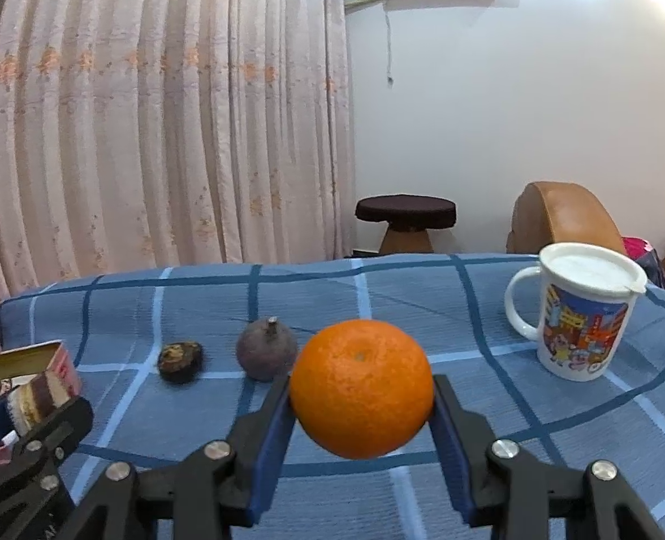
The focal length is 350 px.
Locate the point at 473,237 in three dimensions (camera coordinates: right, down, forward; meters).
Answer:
(1.010, -0.248, 2.360)

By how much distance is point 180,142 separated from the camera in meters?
1.23

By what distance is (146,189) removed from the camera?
45.38 inches

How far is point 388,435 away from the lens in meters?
0.09

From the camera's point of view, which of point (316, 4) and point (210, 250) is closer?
point (210, 250)

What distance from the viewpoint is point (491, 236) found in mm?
2291

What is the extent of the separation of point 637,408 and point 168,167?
147.1 cm

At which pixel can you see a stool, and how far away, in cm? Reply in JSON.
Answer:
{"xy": [406, 223], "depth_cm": 197.5}

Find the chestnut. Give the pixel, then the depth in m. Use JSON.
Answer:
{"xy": [182, 360], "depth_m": 0.267}

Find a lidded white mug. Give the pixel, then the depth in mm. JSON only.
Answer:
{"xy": [581, 311], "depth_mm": 208}

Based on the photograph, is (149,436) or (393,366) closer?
(393,366)

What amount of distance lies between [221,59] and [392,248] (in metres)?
1.43

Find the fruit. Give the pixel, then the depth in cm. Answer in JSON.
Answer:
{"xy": [267, 350], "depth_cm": 25.6}

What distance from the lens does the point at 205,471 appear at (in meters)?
0.06

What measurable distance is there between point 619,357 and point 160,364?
0.42 meters

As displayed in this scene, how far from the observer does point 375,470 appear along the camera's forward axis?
180 millimetres

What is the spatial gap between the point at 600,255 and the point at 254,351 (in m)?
0.32

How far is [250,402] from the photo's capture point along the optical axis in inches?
9.71

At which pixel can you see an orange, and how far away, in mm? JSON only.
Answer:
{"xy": [361, 387], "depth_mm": 91}

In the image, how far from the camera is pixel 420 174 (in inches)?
93.63

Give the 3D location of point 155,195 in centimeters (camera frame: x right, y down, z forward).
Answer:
(-67.7, -29.2, 118.2)

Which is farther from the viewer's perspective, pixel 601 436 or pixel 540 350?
pixel 540 350
